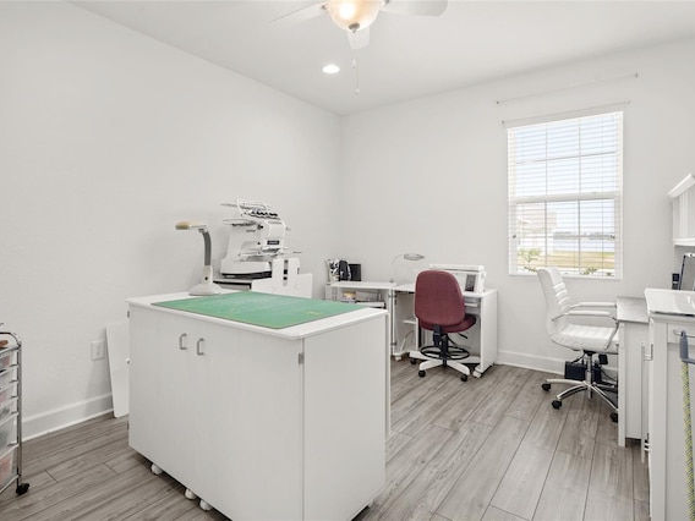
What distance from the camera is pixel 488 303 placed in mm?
3828

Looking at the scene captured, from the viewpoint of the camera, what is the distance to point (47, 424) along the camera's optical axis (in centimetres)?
248

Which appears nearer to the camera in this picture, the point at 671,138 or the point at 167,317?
the point at 167,317

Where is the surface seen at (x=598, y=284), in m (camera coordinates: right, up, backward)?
(2.31, -0.22, -3.62)

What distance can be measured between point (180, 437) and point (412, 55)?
3.43 meters

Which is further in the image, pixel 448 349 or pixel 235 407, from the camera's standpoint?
pixel 448 349

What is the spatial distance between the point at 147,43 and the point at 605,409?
4.59m

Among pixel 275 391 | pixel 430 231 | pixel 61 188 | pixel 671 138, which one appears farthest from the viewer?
pixel 430 231

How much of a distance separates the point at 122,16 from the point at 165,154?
1006 mm

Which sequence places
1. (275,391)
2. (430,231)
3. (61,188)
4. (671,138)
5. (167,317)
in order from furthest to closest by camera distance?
(430,231) → (671,138) → (61,188) → (167,317) → (275,391)

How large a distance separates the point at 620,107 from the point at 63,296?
4.76 m

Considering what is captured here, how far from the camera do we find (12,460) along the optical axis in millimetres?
1879

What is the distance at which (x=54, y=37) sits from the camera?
2.49m

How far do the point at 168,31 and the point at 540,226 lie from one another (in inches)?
149

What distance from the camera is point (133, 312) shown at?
2110 mm

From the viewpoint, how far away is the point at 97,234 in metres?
2.73

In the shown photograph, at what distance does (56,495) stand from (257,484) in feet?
3.90

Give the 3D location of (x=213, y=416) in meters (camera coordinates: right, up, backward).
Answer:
(-0.60, -0.69, -1.67)

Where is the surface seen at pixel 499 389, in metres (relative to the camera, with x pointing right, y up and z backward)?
(1.32, -1.12, -3.38)

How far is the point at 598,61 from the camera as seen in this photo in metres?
3.57

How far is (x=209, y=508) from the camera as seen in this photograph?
1743 mm

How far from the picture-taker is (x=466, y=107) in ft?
13.8
